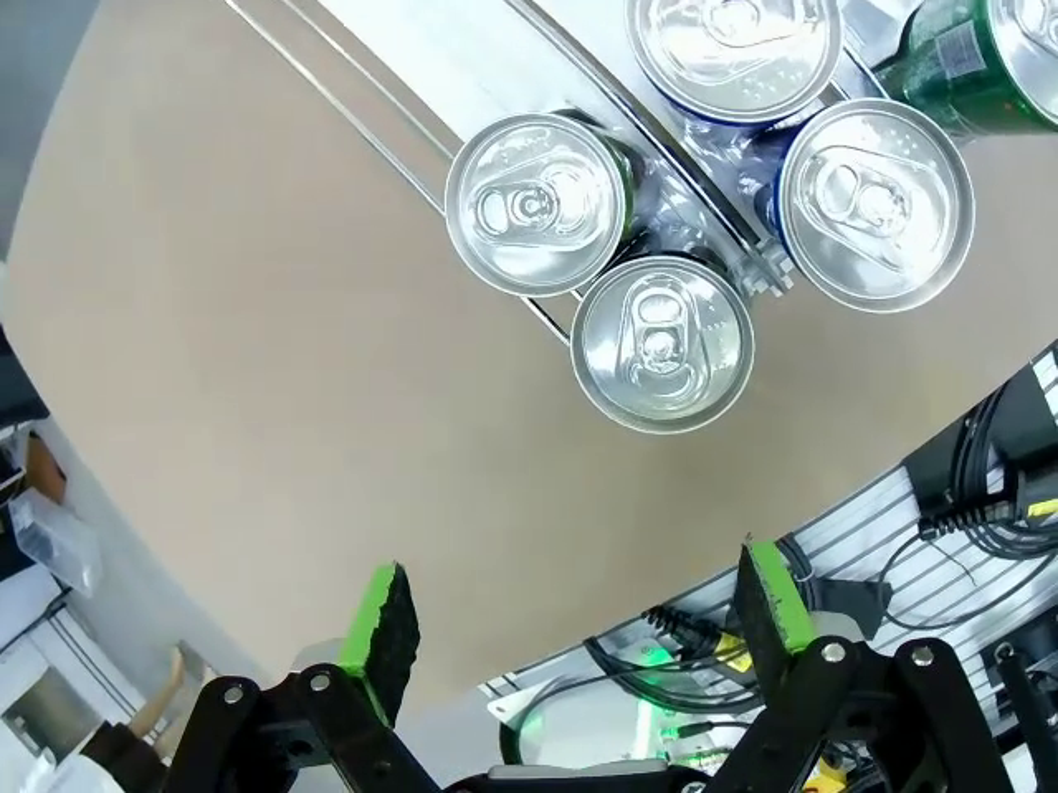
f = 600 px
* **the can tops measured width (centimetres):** 5
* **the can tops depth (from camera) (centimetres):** 16
